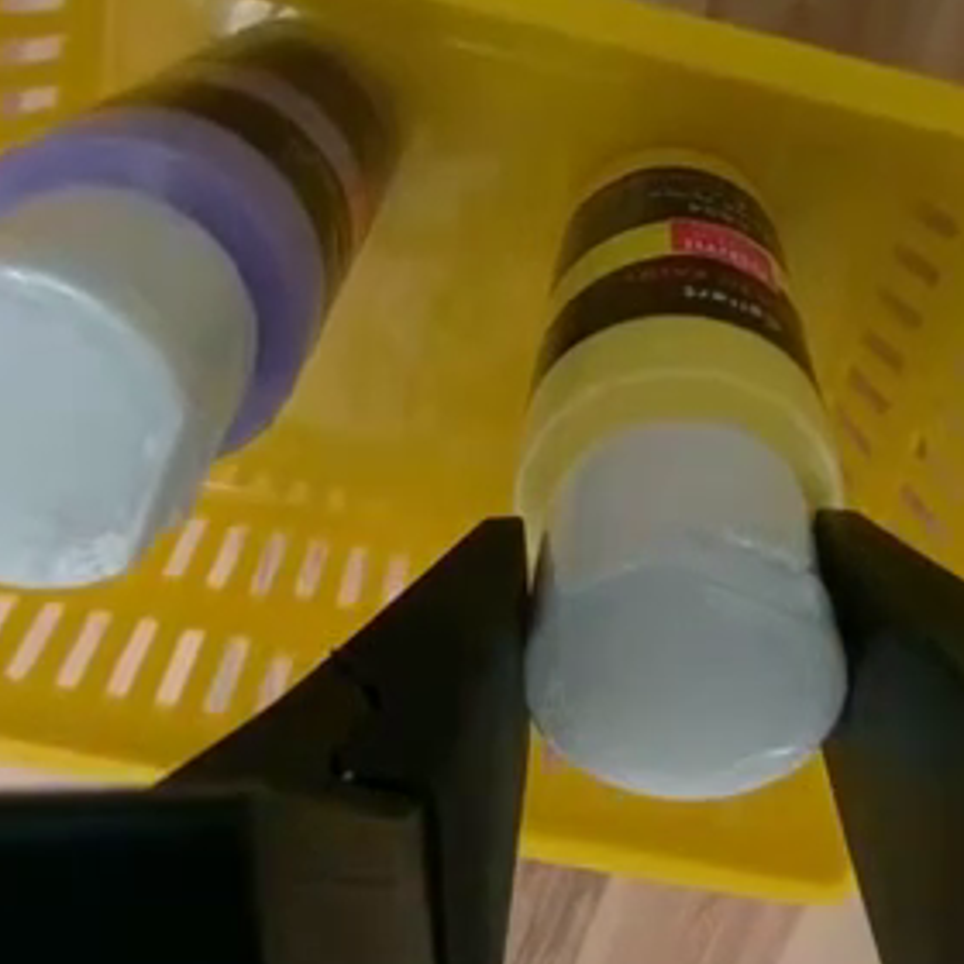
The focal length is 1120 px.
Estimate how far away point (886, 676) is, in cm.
8.2
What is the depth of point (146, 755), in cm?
15.1
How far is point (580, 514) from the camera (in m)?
0.096
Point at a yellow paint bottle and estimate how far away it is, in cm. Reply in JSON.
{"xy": [679, 476], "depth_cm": 9.6}
